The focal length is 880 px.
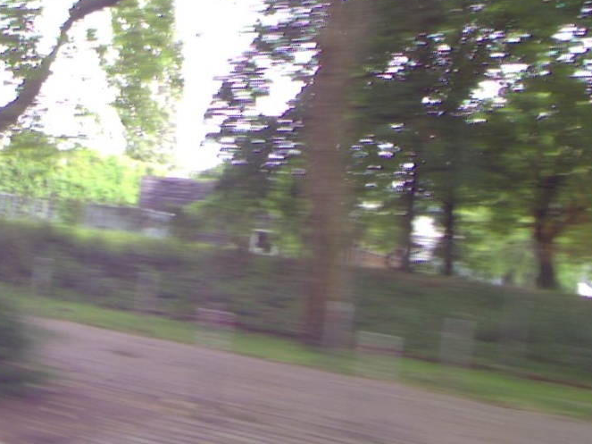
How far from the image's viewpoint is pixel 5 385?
761 cm

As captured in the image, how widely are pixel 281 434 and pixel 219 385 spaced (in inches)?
86.1

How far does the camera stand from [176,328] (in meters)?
14.8

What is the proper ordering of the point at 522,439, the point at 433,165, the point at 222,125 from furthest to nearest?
the point at 222,125, the point at 433,165, the point at 522,439

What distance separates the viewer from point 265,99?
80.5 feet

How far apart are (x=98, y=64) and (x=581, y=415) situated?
1686 cm

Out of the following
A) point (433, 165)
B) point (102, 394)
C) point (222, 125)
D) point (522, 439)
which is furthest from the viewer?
point (222, 125)

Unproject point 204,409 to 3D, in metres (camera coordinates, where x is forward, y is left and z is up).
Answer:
(8.60, 0.88, -1.76)

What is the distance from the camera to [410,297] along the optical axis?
18.4 m

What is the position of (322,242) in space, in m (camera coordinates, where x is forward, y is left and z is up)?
(13.96, -0.36, -0.31)

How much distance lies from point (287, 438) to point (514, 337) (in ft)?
23.6

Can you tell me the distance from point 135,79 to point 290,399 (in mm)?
15576

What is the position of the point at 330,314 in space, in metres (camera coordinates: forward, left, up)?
(13.94, -0.49, -1.38)

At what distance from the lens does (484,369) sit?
1434 cm

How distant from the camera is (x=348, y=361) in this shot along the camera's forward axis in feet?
44.4

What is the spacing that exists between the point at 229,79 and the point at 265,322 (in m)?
8.19

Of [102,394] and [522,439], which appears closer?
[102,394]

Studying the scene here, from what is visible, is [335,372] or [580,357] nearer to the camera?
[335,372]

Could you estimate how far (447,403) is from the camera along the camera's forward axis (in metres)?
11.2

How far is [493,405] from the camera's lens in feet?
38.0

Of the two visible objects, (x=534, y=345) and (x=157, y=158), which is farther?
(x=157, y=158)

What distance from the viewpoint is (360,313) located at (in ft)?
56.4

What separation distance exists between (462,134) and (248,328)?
6.59 m
